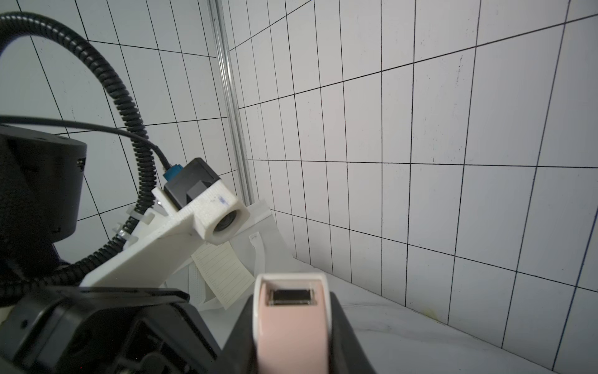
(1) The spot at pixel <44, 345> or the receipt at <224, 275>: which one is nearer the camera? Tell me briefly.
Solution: It looks like the spot at pixel <44, 345> is nearer.
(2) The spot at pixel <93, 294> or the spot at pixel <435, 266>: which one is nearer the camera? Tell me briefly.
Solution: It looks like the spot at pixel <93, 294> is nearer.
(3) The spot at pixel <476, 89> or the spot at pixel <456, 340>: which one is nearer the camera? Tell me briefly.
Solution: It looks like the spot at pixel <476, 89> is nearer.
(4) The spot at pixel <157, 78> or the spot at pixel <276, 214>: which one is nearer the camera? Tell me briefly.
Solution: It looks like the spot at pixel <157, 78> is nearer.
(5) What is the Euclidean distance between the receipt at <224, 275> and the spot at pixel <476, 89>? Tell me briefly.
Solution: I get 48.8 cm.
